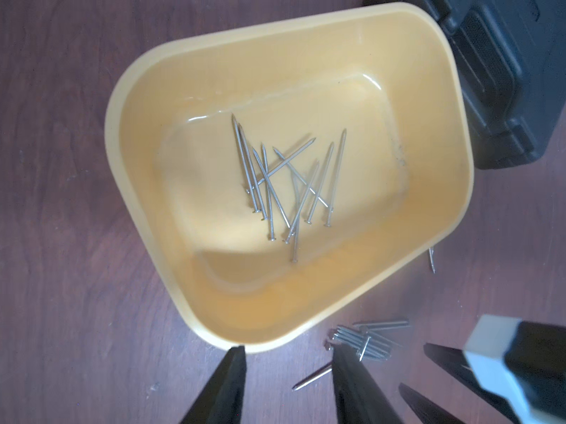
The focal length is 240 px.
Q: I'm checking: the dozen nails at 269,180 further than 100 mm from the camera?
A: Yes.
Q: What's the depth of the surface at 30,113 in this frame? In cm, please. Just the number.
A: 15.1
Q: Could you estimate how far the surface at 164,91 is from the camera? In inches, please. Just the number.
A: 5.4
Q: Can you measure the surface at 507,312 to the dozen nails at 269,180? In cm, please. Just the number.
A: 39.8
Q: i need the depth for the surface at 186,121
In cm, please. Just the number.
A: 17.8
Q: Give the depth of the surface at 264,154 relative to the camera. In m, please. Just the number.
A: 0.198
